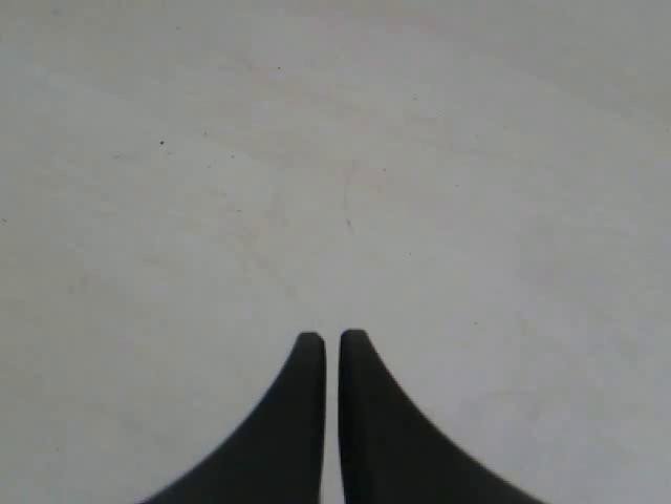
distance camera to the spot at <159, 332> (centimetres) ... 24
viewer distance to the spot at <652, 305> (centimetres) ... 24
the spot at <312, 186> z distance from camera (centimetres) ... 25
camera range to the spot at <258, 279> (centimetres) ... 24
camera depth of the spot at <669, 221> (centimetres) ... 25
